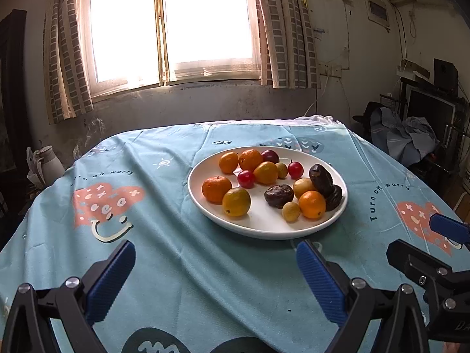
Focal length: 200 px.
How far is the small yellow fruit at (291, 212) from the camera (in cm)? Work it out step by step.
Actual size ≈ 2.8 cm
Endpoints: (291, 201), (291, 222)
Apparent size = 222 - 201 = 21 px
Depth = focal length × actual size / apparent size = 200 × 2.8 / 21 = 26.7 cm
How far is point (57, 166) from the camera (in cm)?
76.2
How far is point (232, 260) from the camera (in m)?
0.21
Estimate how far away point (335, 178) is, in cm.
29.9
